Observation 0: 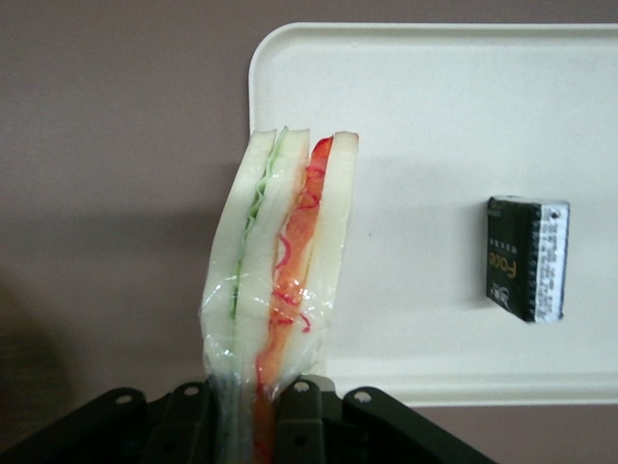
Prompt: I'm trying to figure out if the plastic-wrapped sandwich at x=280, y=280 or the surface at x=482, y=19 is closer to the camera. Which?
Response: It looks like the plastic-wrapped sandwich at x=280, y=280 is nearer.

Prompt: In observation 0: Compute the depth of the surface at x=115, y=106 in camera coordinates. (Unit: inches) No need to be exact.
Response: 10 in from the camera.

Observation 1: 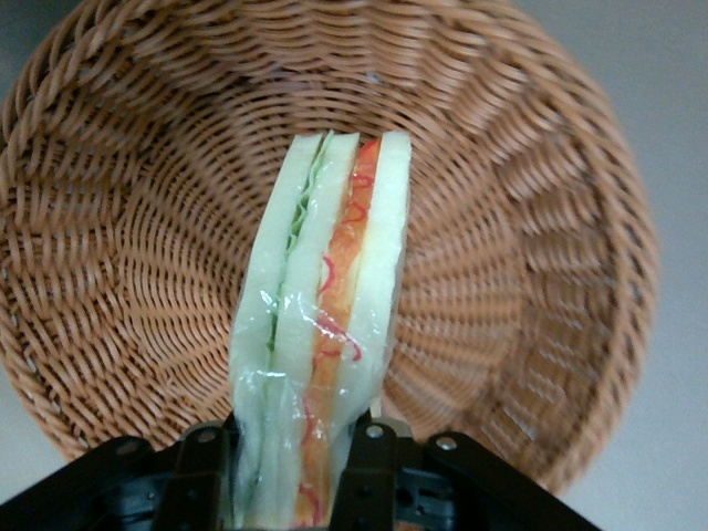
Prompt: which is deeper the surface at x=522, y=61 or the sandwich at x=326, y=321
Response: Probably the surface at x=522, y=61.

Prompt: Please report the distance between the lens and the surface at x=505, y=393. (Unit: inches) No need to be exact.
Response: 9 in from the camera.

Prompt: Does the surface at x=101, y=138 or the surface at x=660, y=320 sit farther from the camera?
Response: The surface at x=660, y=320 is the more distant one.

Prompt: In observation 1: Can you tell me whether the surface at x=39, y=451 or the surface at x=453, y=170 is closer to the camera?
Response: The surface at x=453, y=170 is closer to the camera.

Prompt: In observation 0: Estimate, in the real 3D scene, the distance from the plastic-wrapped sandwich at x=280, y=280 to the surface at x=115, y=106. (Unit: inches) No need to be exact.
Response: The distance is about 8 in.

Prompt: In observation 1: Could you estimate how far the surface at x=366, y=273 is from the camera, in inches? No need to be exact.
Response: That's 5 in.

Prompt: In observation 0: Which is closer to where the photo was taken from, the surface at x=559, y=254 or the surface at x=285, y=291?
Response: The surface at x=285, y=291, it seems.

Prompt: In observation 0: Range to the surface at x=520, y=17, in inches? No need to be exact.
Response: The surface at x=520, y=17 sits about 10 in away.

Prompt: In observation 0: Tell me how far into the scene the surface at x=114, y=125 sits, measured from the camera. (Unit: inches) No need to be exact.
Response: Roughly 10 in from the viewpoint.

